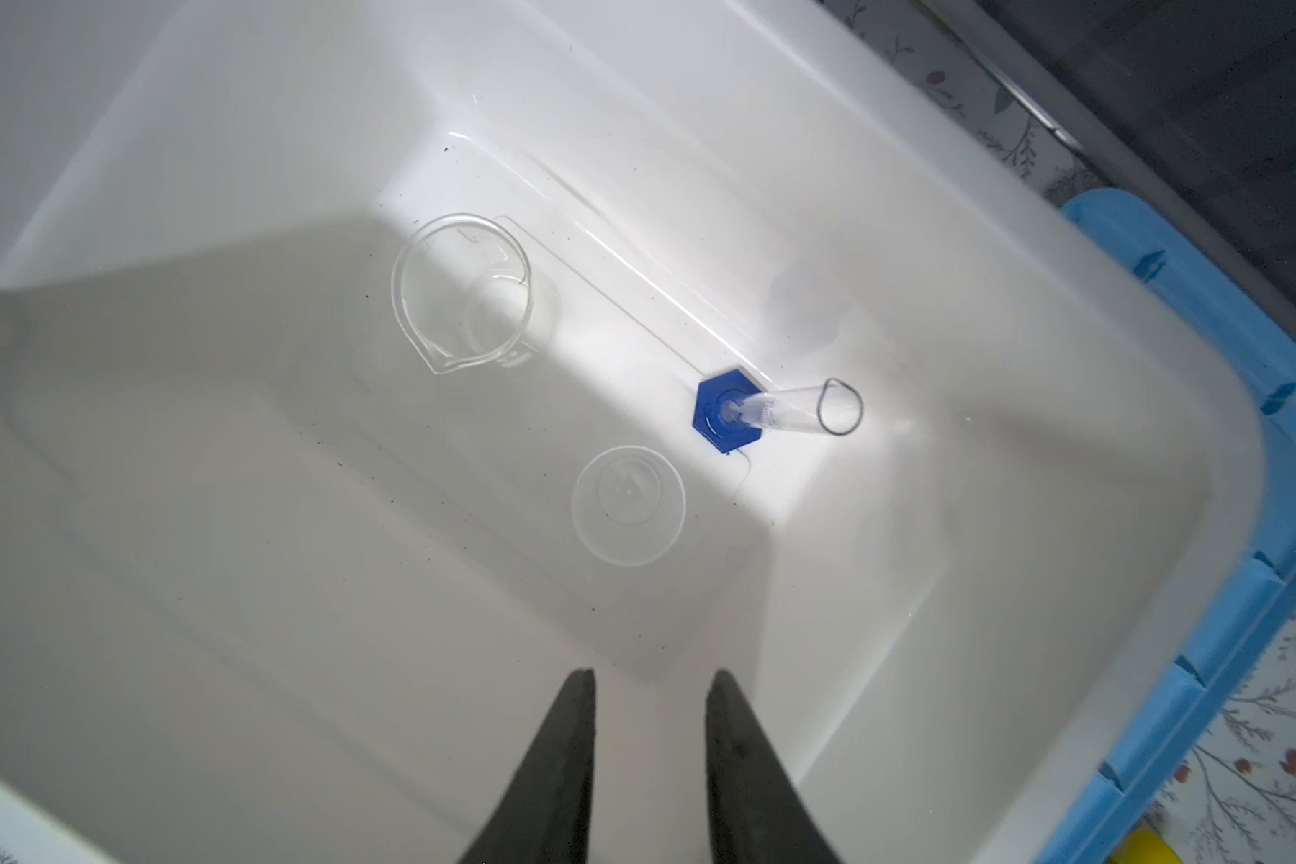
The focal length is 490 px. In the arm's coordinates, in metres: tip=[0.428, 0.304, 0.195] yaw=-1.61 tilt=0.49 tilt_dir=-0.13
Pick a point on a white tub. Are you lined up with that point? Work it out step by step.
White tub: pixel (209, 112)
Going straight down, the gripper lands at: (631, 522)
Gap right in the image ≈ -0.147 m
Gap up in the image ≈ 0.154 m
Image right, in the arm's axes = (cos(yaw), sin(yaw)) = (cos(-1.61), sin(-1.61)) = (-0.039, -0.999)
Image up, in the arm's axes = (-sin(yaw), cos(yaw)) = (0.999, -0.039)
Move = gap right * image right + gap up * image up = -0.147 * (-0.039, -0.999) + 0.154 * (0.999, -0.039) = (0.160, 0.141) m
Target = tip + move = (0.428, 0.304) + (0.160, 0.141) = (0.588, 0.445) m
Distance to move = sqrt(0.160^2 + 0.141^2) = 0.213 m
Lined up (within 0.02 m)? 0.213 >= 0.02, so no
